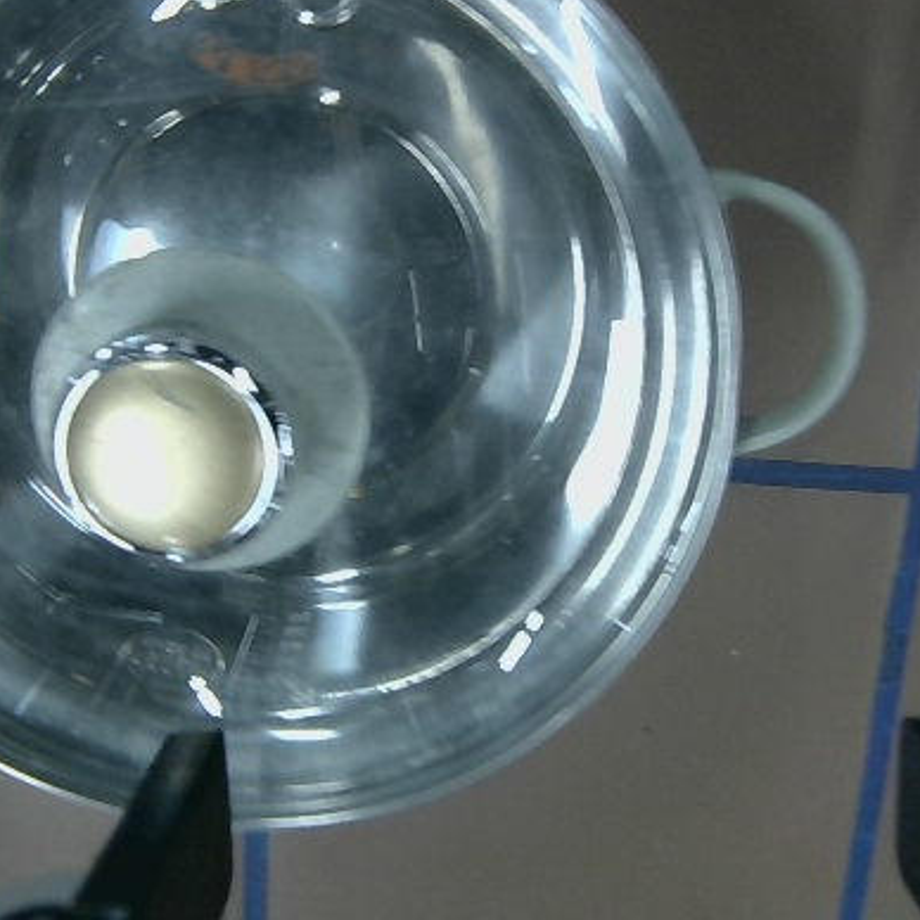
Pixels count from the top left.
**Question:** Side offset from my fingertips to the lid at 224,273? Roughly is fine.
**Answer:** The horizontal offset in the image from the tool tip to the lid at 224,273 is 0.06 m left.

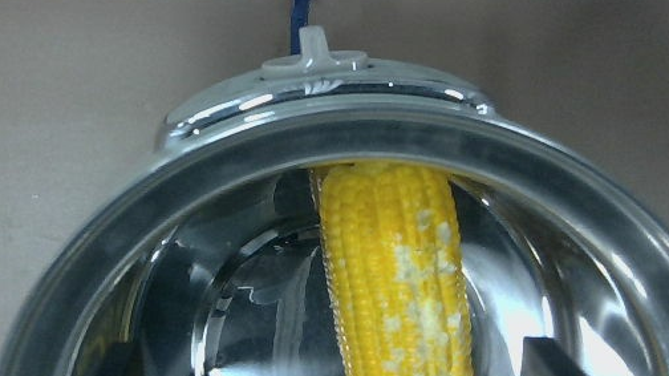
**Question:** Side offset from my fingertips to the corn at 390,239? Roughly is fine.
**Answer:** The horizontal offset in the image from the tool tip to the corn at 390,239 is 0.03 m right.

